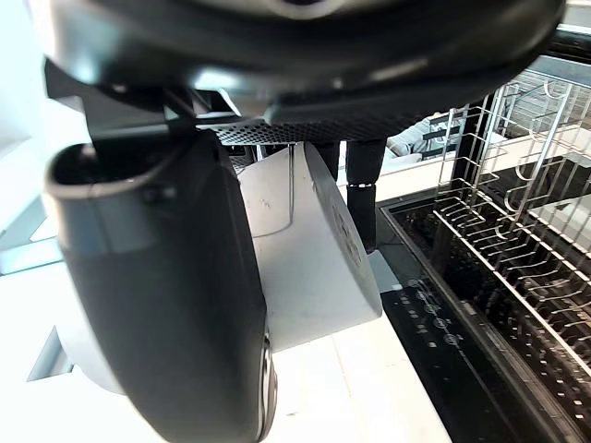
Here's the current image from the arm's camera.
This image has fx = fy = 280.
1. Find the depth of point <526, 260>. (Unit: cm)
Point <526, 260> has a depth from the camera of 48.3 cm.
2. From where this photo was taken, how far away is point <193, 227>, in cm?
In this image, the depth of point <193, 227> is roughly 4.8 cm.
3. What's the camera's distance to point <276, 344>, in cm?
Looking through the camera, point <276, 344> is about 9.2 cm away.
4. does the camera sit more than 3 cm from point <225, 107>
Yes.
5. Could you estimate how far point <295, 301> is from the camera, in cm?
The depth of point <295, 301> is 8.8 cm.
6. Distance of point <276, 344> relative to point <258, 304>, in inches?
The straight-line distance between point <258, 304> and point <276, 344> is 0.9 in.
